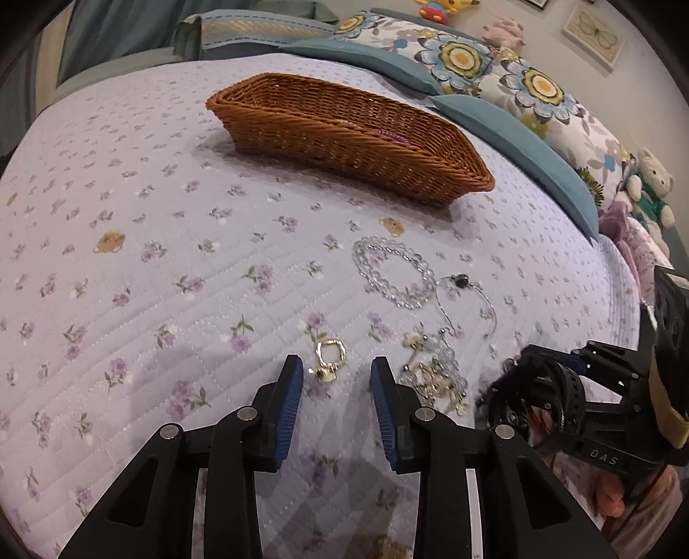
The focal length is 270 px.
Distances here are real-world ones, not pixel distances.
**distance from the point at <292, 517> to the point at <135, 315>? No need to be exact.**
5 inches

**camera to the point at <326, 203> distance pls
No need to be exact.**
8 inches

**Give me the depth of the point at <193, 390>. No need to be exact.**
4 inches

